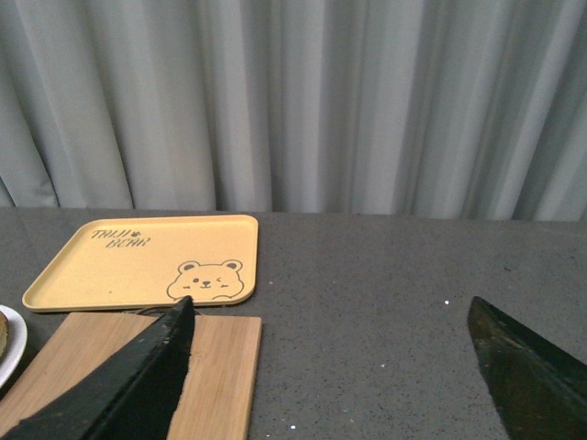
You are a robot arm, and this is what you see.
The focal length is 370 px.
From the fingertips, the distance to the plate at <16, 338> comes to 0.449m.
